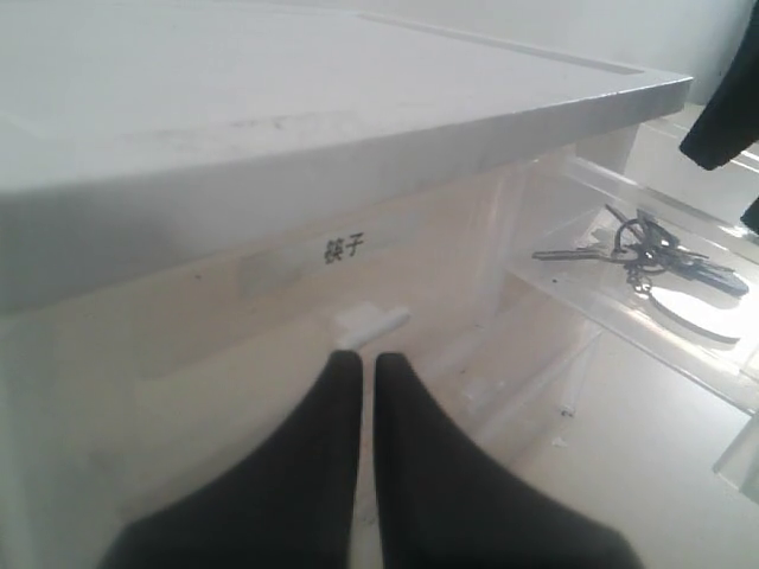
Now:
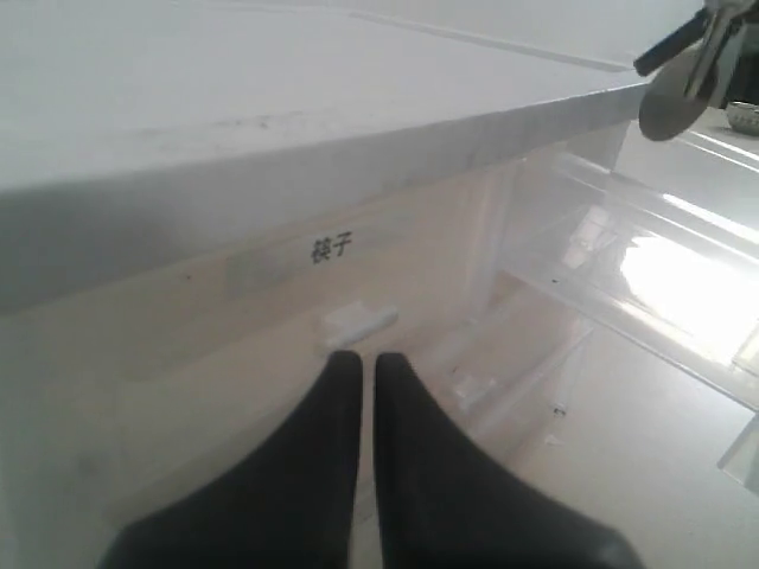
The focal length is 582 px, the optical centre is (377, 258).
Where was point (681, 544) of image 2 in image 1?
[682, 548]
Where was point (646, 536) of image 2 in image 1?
[648, 539]
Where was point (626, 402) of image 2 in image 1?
[630, 406]
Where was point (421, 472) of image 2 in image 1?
on the gripper
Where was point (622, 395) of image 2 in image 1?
[626, 399]
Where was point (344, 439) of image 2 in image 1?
on the gripper
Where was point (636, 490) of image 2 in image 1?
[638, 493]
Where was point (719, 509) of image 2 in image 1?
[720, 513]
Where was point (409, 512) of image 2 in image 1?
on the gripper
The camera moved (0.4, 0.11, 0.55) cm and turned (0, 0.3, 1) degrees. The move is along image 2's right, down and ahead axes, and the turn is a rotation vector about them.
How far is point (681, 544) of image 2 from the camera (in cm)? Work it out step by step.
In image 1: (682, 548)
Lens distortion: small
With the camera's turn undone = (682, 548) rotated by (0, -0.3, -1) degrees = (683, 542)
Shift in x = 683 − 681 = 2 px, too small to triangulate
Depth ≈ 33.0 cm
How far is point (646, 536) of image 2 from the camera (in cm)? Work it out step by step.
In image 1: (648, 539)
Lens distortion: small
With the camera's turn undone = (648, 539) rotated by (0, -0.3, -1) degrees = (649, 534)
Shift in x = 649 − 646 = 3 px, too small to triangulate
Depth ≈ 33.3 cm
